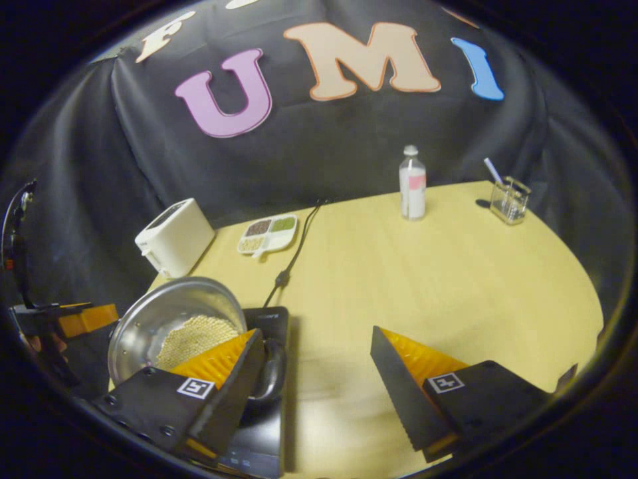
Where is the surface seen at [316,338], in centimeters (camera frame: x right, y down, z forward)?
(-0.4, 17.4, 29.8)

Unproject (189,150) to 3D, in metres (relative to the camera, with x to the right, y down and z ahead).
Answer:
(-0.404, -0.323, 0.529)

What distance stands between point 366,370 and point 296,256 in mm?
311

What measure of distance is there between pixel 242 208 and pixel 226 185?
4.22 inches

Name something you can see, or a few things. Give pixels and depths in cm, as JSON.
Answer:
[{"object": "pot", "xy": [167, 316], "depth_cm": 27.2}, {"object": "black induction cooktop", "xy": [267, 319], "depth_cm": 28.2}]

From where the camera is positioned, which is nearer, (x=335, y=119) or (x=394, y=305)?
(x=394, y=305)

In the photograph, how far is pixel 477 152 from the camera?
0.496m

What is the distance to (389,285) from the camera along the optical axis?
13.96 inches

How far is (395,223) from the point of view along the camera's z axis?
50.2cm

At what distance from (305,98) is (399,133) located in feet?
0.905

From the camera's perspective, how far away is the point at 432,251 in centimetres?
39.4

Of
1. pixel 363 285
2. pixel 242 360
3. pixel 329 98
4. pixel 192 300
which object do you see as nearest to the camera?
pixel 242 360

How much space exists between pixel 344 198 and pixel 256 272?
378 mm

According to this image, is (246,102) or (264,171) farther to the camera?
(264,171)

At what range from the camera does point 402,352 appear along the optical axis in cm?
10.2

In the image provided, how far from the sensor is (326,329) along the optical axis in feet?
1.016

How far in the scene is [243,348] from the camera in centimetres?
11.0

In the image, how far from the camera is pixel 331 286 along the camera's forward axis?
1.262 ft
